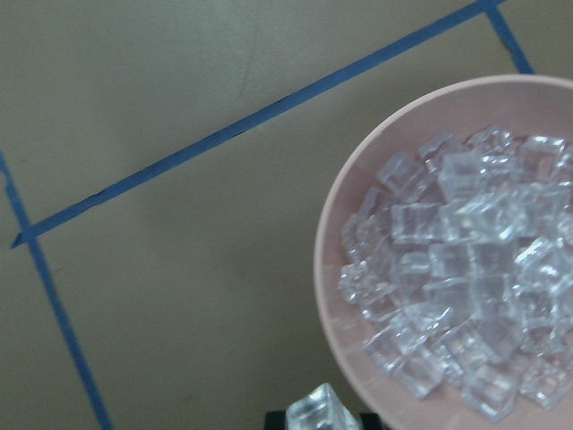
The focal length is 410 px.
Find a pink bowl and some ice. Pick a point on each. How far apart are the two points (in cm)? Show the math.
Pink bowl: pixel (528, 105), depth ≈ 23.0 cm
Ice: pixel (546, 382), depth ≈ 24.5 cm
Difference in the image plane ≈ 16.2 cm
Depth difference = 24.5 - 23.0 = 1.5 cm
Straight-line distance = sqrt(difference in the image plane^2 + depth difference^2) = sqrt(16.2^2 + 1.5^2) = 16.3 cm
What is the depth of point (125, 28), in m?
0.340
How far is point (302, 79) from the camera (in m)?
0.322
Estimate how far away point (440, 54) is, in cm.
31.2
